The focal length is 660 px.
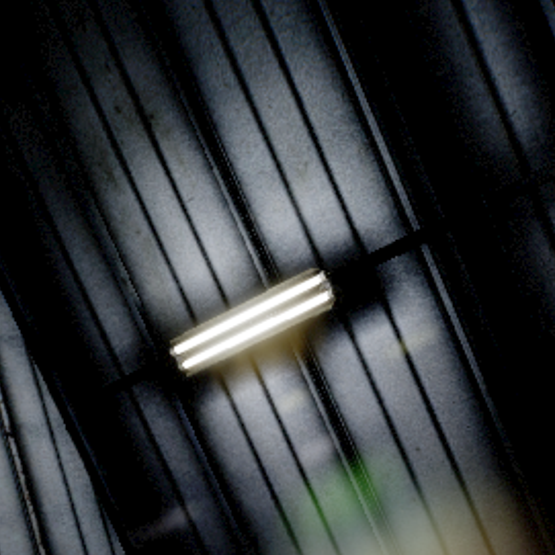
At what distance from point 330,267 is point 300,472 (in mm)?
2012

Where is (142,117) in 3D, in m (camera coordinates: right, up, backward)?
(-1.27, 1.45, -6.77)

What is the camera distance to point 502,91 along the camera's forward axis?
5.54 metres

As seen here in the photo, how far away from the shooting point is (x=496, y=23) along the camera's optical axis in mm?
5560

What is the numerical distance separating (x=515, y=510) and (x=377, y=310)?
2187mm

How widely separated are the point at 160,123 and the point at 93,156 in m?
0.82

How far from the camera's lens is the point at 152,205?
6.77 m

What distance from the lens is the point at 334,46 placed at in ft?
19.8

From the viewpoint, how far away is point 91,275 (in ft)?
23.2

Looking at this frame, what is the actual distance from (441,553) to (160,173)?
4529 mm

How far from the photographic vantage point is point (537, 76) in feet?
17.9

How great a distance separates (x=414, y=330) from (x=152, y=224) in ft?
9.17

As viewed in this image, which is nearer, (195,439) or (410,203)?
(410,203)

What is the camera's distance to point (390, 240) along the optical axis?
589 cm

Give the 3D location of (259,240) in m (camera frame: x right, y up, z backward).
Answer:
(-0.16, 0.31, -6.36)

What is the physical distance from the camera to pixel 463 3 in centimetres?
565

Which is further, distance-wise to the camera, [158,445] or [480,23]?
[158,445]

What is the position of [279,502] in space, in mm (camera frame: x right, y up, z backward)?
(22, -2277, -6355)

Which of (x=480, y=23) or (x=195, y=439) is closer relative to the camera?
(x=480, y=23)

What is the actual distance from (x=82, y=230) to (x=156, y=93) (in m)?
1.55

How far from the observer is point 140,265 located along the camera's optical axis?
685 centimetres
